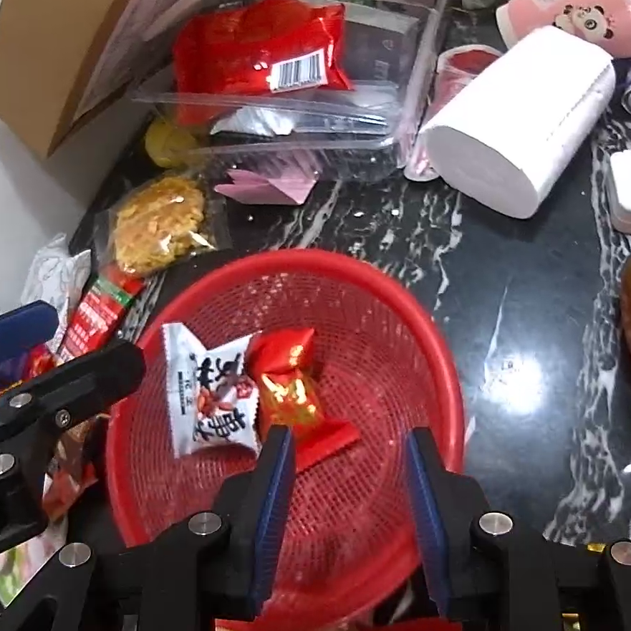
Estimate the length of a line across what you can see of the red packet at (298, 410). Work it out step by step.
Actual size: about 7.3 cm
Endpoints: (265, 332), (320, 460)
Size in the image = sqrt((320 - 265)^2 + (460 - 332)^2) = 139 px
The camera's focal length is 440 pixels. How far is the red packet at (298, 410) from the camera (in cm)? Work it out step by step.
Distance from the camera = focal length * actual size / size in the image = 440 * 7.3 / 139 = 23.1 cm
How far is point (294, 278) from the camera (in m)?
0.218
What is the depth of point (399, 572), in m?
0.147
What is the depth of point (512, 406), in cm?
21.2
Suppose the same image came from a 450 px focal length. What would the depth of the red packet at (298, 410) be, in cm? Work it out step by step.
Distance from the camera = focal length * actual size / size in the image = 450 * 7.3 / 139 = 23.6 cm
